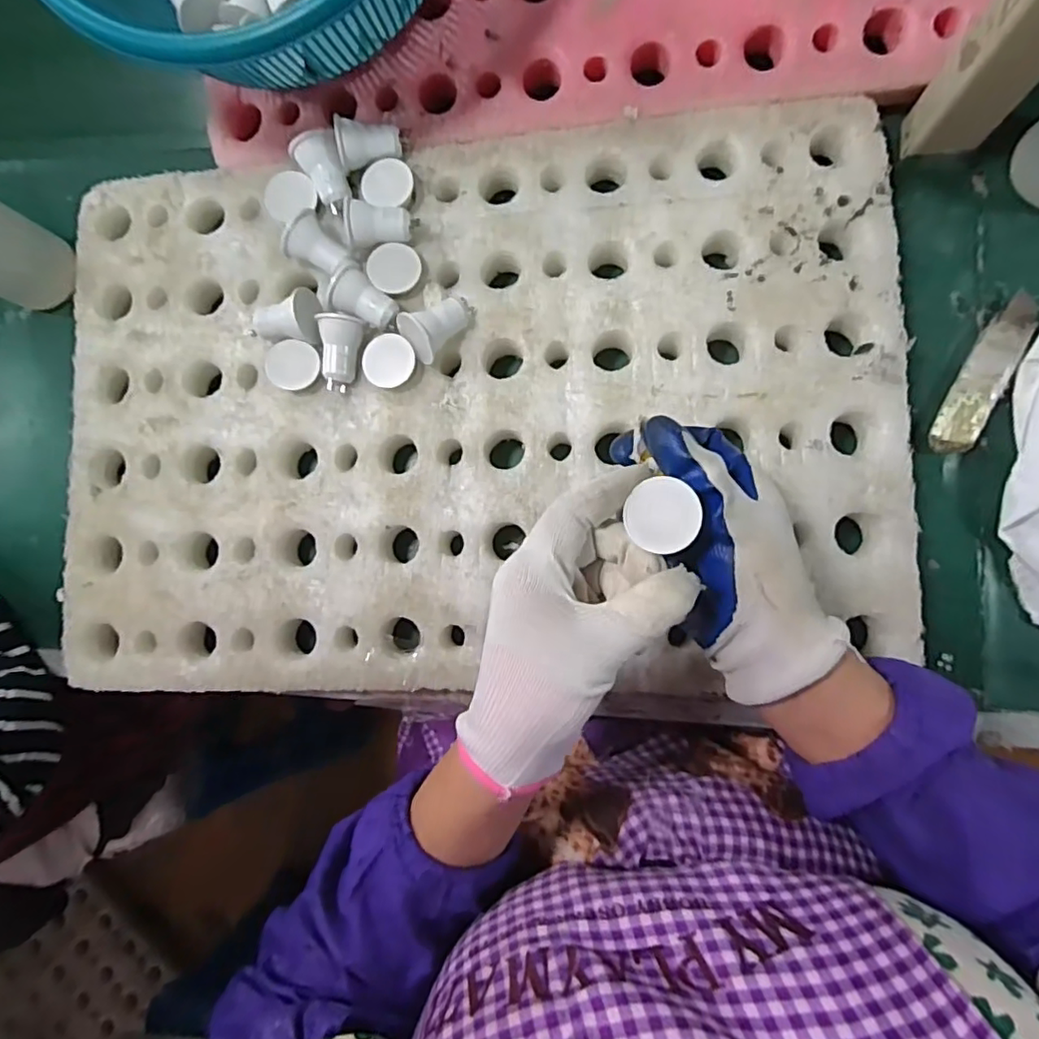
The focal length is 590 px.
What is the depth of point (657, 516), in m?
0.268
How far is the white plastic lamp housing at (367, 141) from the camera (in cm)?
38.6
